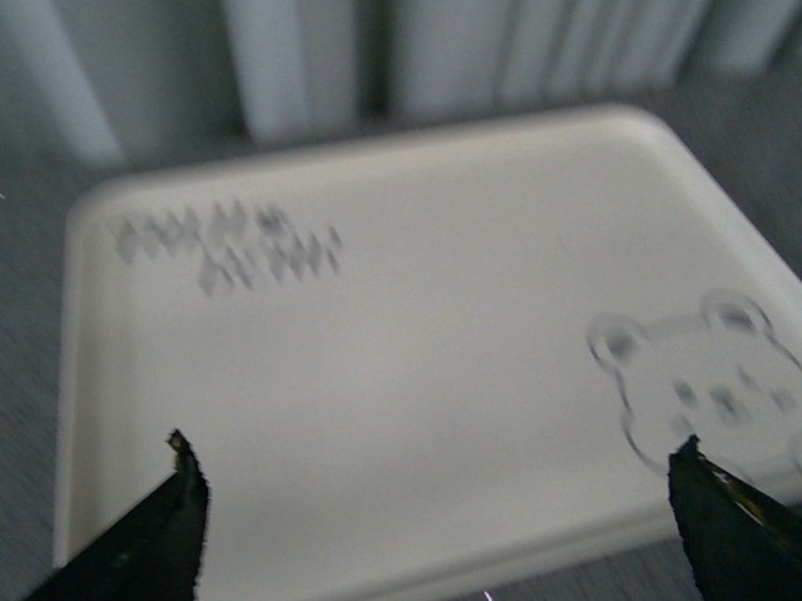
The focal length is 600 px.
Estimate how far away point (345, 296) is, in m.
0.335
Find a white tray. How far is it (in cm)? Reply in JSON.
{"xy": [429, 417], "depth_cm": 28.5}
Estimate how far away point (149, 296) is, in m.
0.332
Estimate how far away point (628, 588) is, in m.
0.240
